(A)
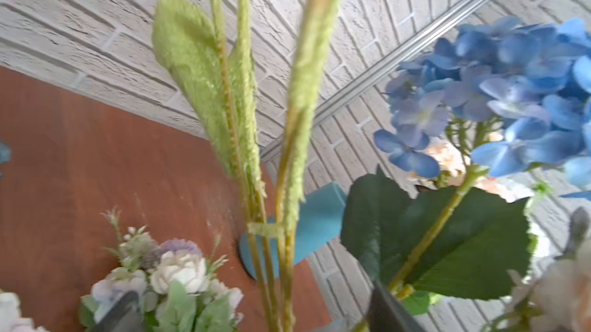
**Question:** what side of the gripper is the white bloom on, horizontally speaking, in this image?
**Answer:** Left

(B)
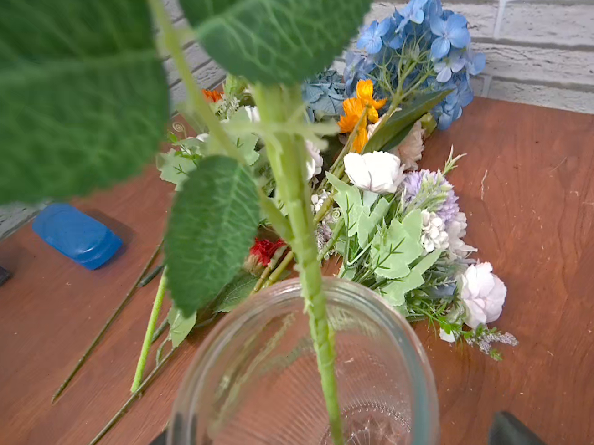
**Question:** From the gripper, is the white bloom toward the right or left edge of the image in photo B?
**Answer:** Right

